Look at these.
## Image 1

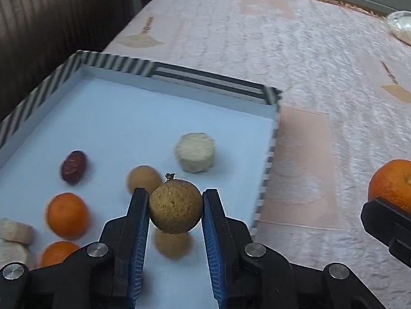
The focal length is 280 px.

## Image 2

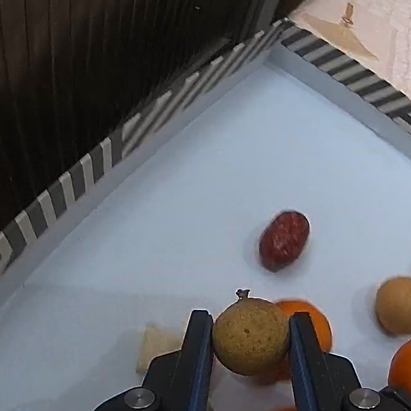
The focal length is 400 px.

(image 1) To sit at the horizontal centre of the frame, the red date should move right.
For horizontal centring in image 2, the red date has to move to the left.
